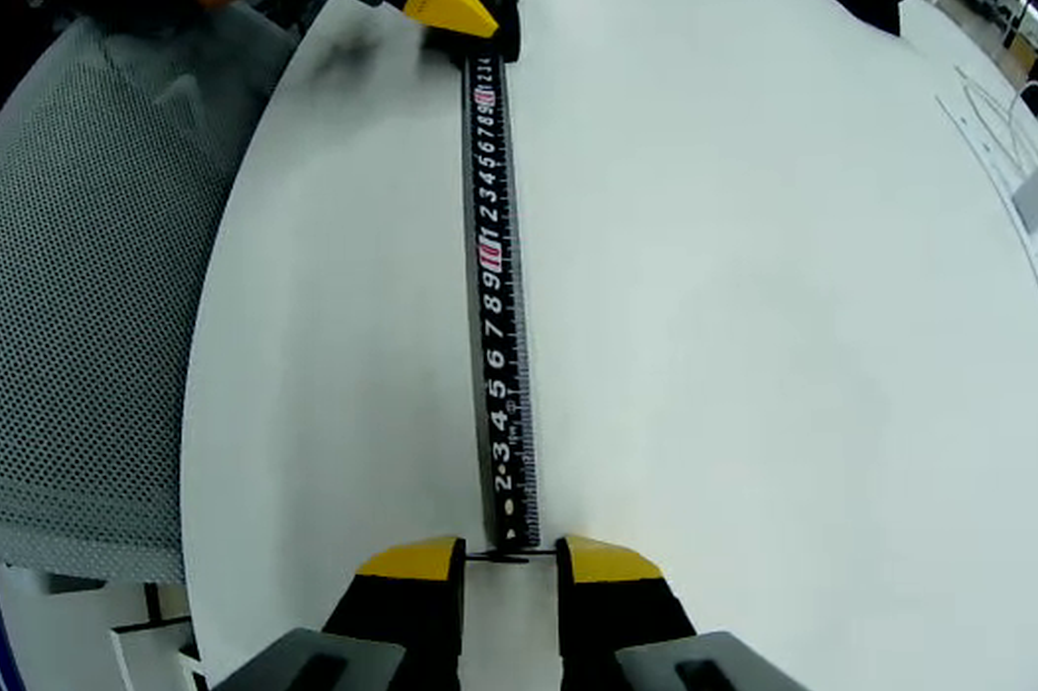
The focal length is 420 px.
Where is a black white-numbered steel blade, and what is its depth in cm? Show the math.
Position in the image: (502, 370)
Edges: (471, 303), (522, 300)
Size in the image = √((522 − 471)² + (303 − 300)²) = 51 px
Real size ≈ 1.9 cm
Distance from the camera = focal length × real size ÷ size in the image = 420 × 1.9 ÷ 51 = 15.6 cm
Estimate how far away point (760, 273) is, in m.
0.143
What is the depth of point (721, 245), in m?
0.150
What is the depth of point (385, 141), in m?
0.199
